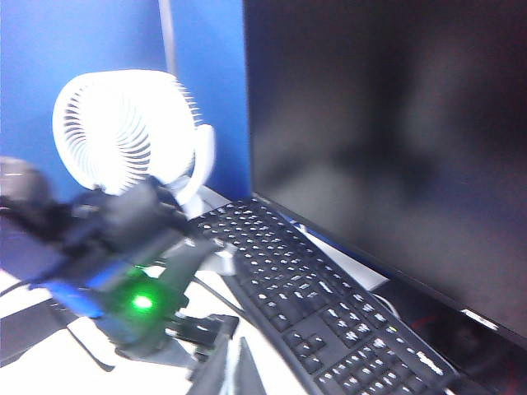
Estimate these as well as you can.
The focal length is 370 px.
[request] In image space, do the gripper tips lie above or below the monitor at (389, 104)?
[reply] The gripper tips appear below the monitor at (389, 104) in the photo.
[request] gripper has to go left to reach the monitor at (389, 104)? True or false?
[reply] false
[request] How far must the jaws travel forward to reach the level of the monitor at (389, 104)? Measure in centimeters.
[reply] The approach depth from the fingertips to the monitor at (389, 104) is about 26 centimeters.
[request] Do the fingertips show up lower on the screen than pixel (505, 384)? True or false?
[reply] False.
